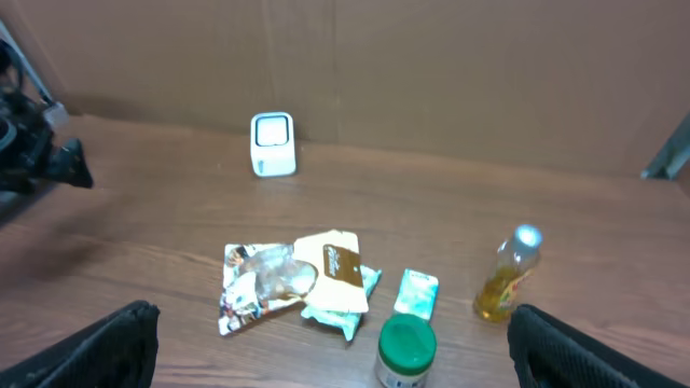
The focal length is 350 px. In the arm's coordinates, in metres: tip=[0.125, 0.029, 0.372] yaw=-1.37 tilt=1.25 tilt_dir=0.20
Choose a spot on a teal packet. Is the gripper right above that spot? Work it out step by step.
Teal packet: at (415, 301)
Spot straight below the gripper: below the picture
Offset right in the picture ≈ 0.101 m
Offset up in the picture ≈ 0.213 m
Picture right, in the arm's axes = (cos(yaw), sin(yaw)) = (cos(-1.37), sin(-1.37)) = (0.199, -0.980)
Picture up, in the arm's axes = (-sin(yaw), cos(yaw)) = (0.980, 0.199)
Move = offset right * picture right + offset up * picture up = 0.101 * (0.199, -0.980) + 0.213 * (0.980, 0.199) = (0.229, -0.057) m
Goal = tip + move = (0.125, 0.029) + (0.229, -0.057) = (0.354, -0.028) m
Length of the move = sqrt(0.229^2 + (-0.057)^2) = 0.236 m
Lined up (within 0.02 m)? 0.236 >= 0.02, so no
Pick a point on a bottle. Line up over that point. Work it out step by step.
Bottle: at (519, 251)
Spot straight below the gripper: below the picture
Offset right in the picture ≈ 0.207 m
Offset up in the picture ≈ 0.210 m
Picture right, in the arm's axes = (cos(yaw), sin(yaw)) = (cos(-1.37), sin(-1.37)) = (0.199, -0.980)
Picture up, in the arm's axes = (-sin(yaw), cos(yaw)) = (0.980, 0.199)
Move = offset right * picture right + offset up * picture up = 0.207 * (0.199, -0.980) + 0.210 * (0.980, 0.199) = (0.247, -0.161) m
Goal = tip + move = (0.125, 0.029) + (0.247, -0.161) = (0.372, -0.132) m
Length of the move = sqrt(0.247^2 + (-0.161)^2) = 0.295 m
Already lined up (within 0.02 m)? 0.295 >= 0.02, so no
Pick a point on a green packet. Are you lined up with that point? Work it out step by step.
Green packet: at (341, 319)
Spot straight below the gripper: below the picture
Offset right in the picture ≈ -0.006 m
Offset up in the picture ≈ 0.183 m
Picture right, in the arm's axes = (cos(yaw), sin(yaw)) = (cos(-1.37), sin(-1.37)) = (0.199, -0.980)
Picture up, in the arm's axes = (-sin(yaw), cos(yaw)) = (0.980, 0.199)
Move = offset right * picture right + offset up * picture up = -0.006 * (0.199, -0.980) + 0.183 * (0.980, 0.199) = (0.178, 0.042) m
Goal = tip + move = (0.125, 0.029) + (0.178, 0.042) = (0.303, 0.071) m
Length of the move = sqrt(0.178^2 + 0.042^2) = 0.183 m
Lined up (within 0.02 m)? 0.183 >= 0.02, so no
